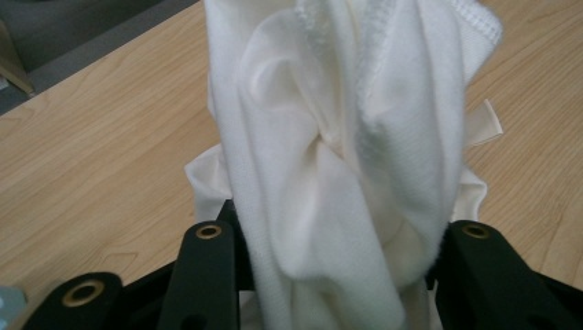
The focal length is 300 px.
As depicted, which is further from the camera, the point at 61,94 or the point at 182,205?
the point at 61,94

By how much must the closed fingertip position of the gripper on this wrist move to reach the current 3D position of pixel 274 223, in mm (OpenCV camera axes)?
(-14, 7, -39)

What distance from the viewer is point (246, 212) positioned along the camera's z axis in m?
0.079

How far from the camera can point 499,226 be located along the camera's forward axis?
0.161 m

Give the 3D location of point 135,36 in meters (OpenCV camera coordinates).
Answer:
(-0.669, -0.551, 1.268)

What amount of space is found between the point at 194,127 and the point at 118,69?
0.105 metres

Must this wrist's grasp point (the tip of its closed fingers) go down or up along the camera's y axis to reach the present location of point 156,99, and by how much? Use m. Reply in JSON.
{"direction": "up", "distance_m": 0.059}

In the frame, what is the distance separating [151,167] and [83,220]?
5.4 cm

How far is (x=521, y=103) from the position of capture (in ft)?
0.643

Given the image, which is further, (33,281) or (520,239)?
(33,281)

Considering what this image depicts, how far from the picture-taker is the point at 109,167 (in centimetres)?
21.0

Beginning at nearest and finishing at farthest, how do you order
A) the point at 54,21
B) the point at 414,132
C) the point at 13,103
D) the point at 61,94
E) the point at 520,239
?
the point at 414,132
the point at 520,239
the point at 61,94
the point at 13,103
the point at 54,21

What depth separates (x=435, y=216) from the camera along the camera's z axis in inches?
2.78

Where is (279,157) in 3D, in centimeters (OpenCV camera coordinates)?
(-0.3, -0.2, 7.8)

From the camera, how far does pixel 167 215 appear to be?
187 millimetres

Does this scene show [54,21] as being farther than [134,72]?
Yes

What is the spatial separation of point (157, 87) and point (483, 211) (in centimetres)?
24.7

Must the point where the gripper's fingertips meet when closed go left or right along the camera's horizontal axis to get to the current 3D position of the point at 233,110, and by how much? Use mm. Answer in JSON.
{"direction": "left", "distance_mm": 26}

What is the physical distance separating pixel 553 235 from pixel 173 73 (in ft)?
0.910

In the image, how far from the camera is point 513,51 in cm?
21.8

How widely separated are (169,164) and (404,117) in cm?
17.7

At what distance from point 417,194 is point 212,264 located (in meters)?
0.048

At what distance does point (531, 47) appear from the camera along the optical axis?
8.58 inches

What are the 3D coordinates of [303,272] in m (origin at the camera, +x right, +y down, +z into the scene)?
(0.003, 0.026, 0.071)

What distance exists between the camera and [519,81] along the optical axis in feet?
0.671

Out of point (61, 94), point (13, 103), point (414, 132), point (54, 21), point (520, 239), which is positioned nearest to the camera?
point (414, 132)

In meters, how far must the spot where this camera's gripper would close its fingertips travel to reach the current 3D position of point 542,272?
0.129
